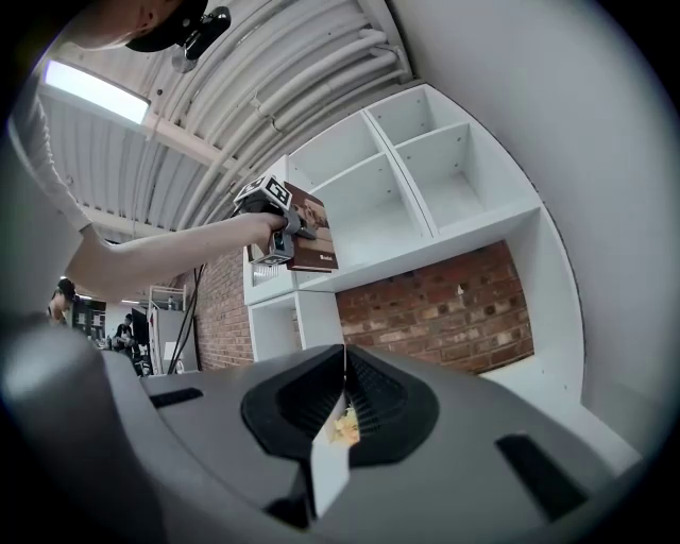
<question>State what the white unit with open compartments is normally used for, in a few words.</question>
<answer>Storing or displaying items</answer>
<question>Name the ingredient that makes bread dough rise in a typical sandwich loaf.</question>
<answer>Yeast</answer>
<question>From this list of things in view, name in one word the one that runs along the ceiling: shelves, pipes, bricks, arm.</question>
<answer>Pipes</answer>
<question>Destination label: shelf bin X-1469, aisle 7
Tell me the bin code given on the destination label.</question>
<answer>X-1469</answer>
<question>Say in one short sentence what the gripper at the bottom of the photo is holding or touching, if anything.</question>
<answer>It is holding a thin, flat white item with a yellowish patch on it.</answer>
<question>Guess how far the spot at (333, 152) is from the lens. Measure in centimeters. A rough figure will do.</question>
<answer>69 cm</answer>
